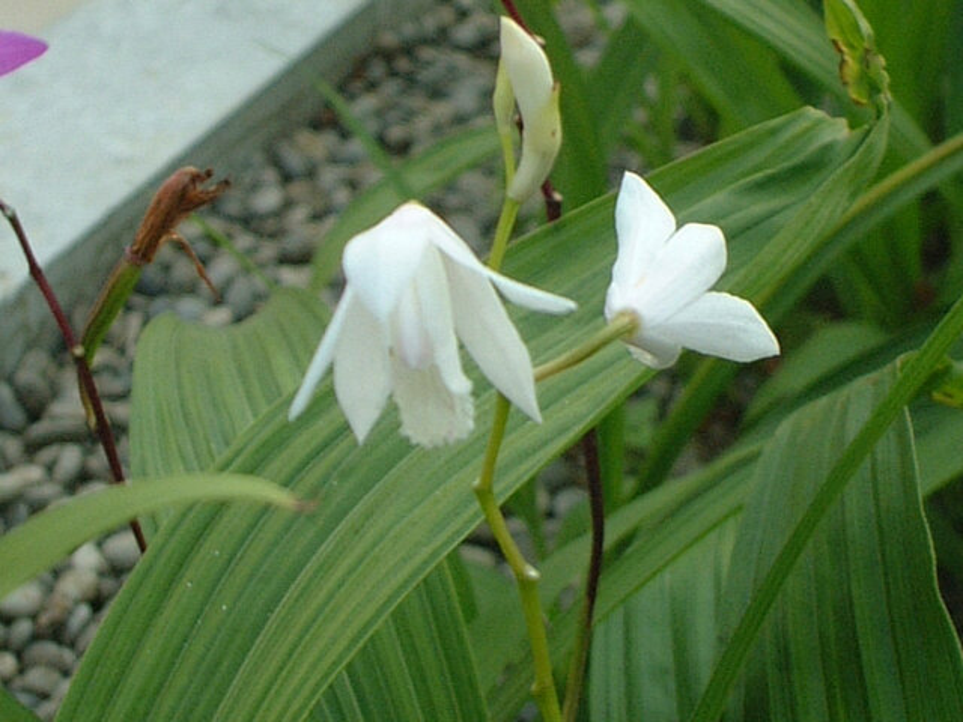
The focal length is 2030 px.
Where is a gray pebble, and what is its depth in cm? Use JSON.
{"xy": [56, 430], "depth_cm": 79.9}
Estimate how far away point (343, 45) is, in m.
1.062
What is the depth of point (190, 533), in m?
0.371
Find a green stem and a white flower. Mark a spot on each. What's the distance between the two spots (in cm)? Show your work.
Green stem: at (589, 346), depth ≈ 30.3 cm
White flower: at (422, 331), depth ≈ 28.0 cm
Difference across the image ≈ 2.4 cm
Depth difference = 30.3 - 28.0 = 2.3 cm
Distance = sqrt(difference across the image^2 + depth difference^2) = sqrt(2.4^2 + 2.3^2) = 3.3 cm
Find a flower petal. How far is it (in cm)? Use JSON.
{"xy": [492, 339], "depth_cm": 28.6}
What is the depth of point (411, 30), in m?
1.125
